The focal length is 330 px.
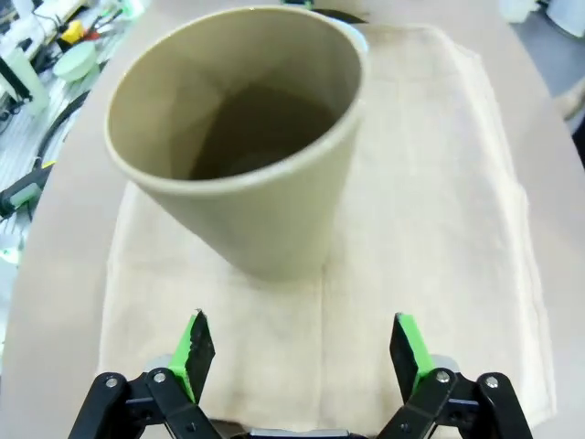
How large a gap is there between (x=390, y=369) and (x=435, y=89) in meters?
0.253

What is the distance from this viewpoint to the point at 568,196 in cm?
24.2

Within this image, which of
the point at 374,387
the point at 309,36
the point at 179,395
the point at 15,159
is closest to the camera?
the point at 179,395

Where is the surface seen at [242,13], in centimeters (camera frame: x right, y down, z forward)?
(-2.1, -8.3, 10.9)

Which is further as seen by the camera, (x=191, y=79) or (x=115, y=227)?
(x=115, y=227)

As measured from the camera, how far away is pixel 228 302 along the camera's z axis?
221 mm

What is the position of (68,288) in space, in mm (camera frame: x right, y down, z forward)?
(-204, 55, 244)

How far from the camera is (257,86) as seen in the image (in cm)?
14.3

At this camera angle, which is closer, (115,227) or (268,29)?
(268,29)

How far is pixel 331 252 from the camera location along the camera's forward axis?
227 millimetres

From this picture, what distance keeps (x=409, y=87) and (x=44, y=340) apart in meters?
0.416

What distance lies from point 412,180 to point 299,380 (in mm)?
169

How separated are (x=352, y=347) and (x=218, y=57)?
0.181 m

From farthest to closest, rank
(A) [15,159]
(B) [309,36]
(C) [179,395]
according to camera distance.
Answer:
(A) [15,159]
(B) [309,36]
(C) [179,395]

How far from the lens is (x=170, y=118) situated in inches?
5.10

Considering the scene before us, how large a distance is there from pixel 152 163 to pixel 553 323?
11.44 inches

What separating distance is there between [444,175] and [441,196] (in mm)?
20

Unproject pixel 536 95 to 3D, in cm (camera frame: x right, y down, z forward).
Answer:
(28.1, -15.5, 29.5)

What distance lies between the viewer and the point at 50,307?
237 millimetres

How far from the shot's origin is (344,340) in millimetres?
203

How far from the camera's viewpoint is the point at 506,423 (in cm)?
6.8

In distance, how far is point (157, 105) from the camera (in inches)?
4.71

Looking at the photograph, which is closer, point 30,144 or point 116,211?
point 116,211
